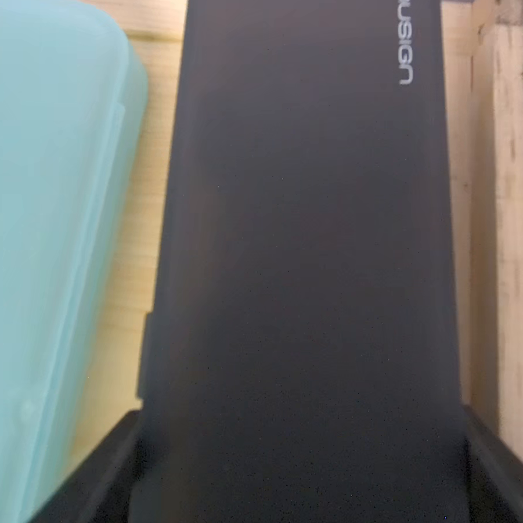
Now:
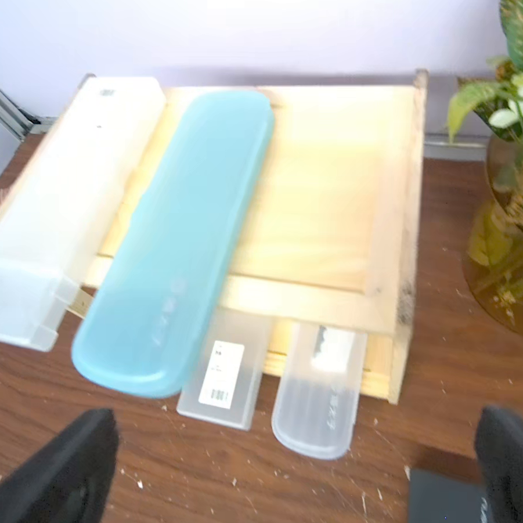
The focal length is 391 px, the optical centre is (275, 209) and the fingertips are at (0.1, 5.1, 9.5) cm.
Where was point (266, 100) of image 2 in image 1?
[116, 20]
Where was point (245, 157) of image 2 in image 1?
[79, 191]
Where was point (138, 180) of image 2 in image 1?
out of view
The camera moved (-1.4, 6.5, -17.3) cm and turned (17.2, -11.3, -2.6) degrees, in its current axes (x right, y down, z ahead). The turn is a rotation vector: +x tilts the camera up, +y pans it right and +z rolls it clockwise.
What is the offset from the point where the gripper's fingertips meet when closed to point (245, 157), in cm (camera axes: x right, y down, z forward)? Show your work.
Match in image 1: (79, 191)
Lens distortion: small
With the camera's turn undone = (79, 191) rotated by (-17.2, 11.3, 2.6) degrees = (163, 301)
Parallax in y = 301 − 157 = 144 px
Pixels from centre = 301 − 209 = 92 px
Depth = (focal length × move down − pixels from centre × move ahead) / parallax = (391 × 6.5 − 92 × (-17.3)) / 144 = (2541.5 − (-1591.6)) / 144 = 4133.1 / 144 = 28.7 cm
Right of the camera ≈ -2.2 cm
Down from the camera ≈ -3.5 cm
Offset = (right, down, depth) − fingertips = (-2.2, -3.5, 28.7) − (0.1, 5.1, 9.5) = (-2.3, -8.6, 19.2) cm
Between the fingers? no
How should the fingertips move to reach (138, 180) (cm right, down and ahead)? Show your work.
Match in image 1: out of view, so can't triangulate
Depth ≈ 31.1 cm
Right of the camera = (x − centre x) × depth / focal length = (138 − 275) × 31.1 / 391 = -10.9 cm
Down from the camera = (y − centre y) × depth / focal length = (180 − 209) × 31.1 / 391 = -2.3 cm
Offset = (right, down, depth) − fingertips = (-10.9, -2.3, 31.1) − (0.1, 5.1, 9.5) = (-11.0, -7.4, 21.6) cm
Between the fingers? no
